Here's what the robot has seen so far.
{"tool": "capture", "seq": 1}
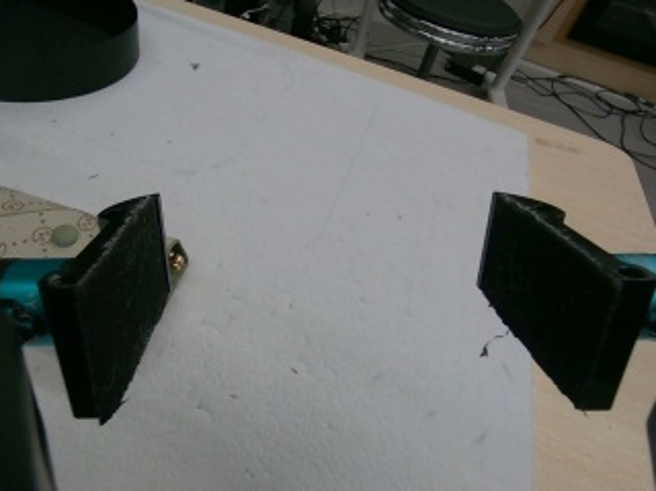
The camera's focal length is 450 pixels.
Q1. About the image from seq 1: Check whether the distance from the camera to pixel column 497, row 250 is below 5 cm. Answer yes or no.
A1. No

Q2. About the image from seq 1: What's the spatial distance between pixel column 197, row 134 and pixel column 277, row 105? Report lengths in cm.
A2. It's about 7.3 cm.

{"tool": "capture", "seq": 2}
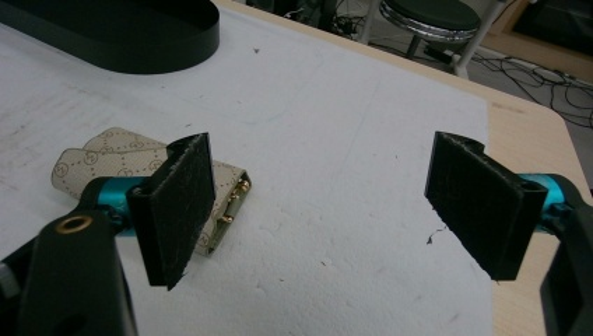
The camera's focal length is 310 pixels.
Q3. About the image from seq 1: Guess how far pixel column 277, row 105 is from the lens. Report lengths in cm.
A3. The depth is 33.4 cm.

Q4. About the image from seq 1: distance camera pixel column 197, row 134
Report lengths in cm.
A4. Depth: 29.0 cm.

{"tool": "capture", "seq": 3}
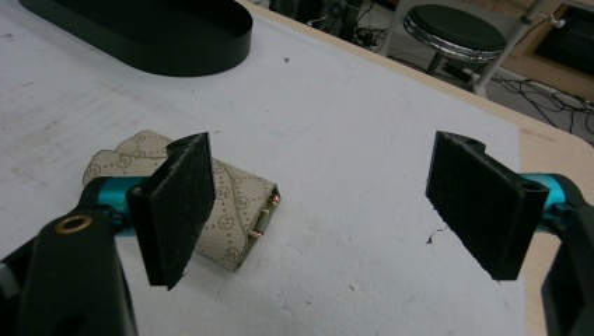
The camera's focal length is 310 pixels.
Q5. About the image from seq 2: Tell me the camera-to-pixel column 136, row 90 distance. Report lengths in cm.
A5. Estimated at 27.9 cm.

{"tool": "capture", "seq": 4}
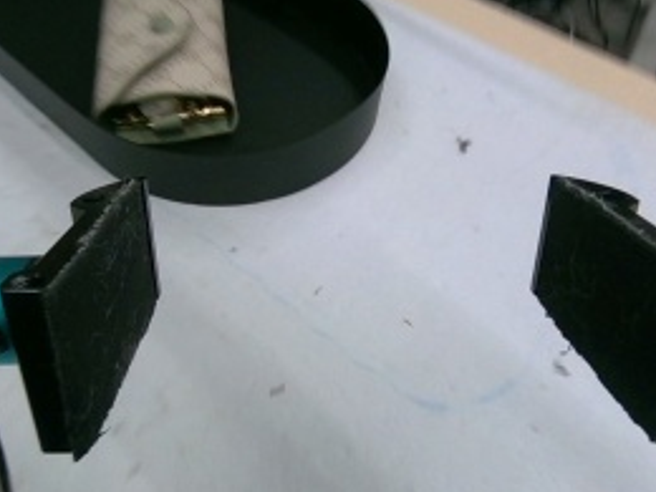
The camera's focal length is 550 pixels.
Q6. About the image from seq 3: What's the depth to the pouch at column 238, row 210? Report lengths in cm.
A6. About 17.3 cm from the camera.

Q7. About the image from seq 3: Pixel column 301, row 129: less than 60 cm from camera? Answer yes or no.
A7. Yes

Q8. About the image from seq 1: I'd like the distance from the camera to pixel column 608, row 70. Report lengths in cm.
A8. Looks like 222.9 cm.

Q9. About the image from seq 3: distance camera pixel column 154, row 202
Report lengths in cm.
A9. 6.8 cm from the camera.

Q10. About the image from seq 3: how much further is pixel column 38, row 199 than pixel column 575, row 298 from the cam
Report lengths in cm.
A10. by 12.4 cm

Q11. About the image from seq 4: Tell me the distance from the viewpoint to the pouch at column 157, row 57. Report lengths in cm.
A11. I'd say 23.9 cm.

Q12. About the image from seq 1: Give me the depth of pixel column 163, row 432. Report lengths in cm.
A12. Around 16.3 cm.

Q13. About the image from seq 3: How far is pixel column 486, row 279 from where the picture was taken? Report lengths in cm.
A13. Estimated at 20.3 cm.

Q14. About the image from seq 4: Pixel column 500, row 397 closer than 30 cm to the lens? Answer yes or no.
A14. Yes

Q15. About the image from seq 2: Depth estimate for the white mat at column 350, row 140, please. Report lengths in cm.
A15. Estimated at 27.3 cm.

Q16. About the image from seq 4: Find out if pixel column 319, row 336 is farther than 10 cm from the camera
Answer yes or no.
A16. Yes

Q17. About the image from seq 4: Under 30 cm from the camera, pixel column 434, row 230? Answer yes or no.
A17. Yes

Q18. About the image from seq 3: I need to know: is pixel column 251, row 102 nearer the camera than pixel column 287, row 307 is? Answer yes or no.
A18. No

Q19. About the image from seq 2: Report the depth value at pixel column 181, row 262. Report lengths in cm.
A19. I'd estimate 8.1 cm.

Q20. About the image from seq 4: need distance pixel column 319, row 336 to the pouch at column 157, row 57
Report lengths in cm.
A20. Roughly 14.3 cm in a straight line.

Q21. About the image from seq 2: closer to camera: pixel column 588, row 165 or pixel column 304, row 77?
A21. Pixel column 304, row 77 is closer to the camera.

